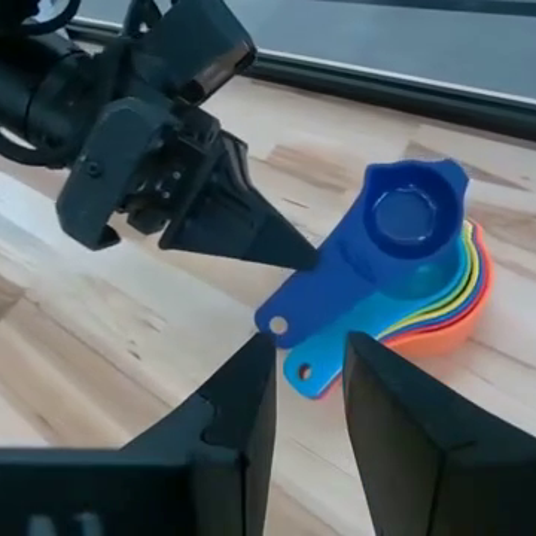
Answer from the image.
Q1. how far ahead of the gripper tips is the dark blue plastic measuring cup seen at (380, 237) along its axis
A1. 13.7 centimetres

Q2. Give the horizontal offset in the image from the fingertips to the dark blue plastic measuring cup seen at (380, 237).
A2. 4.6 centimetres to the right

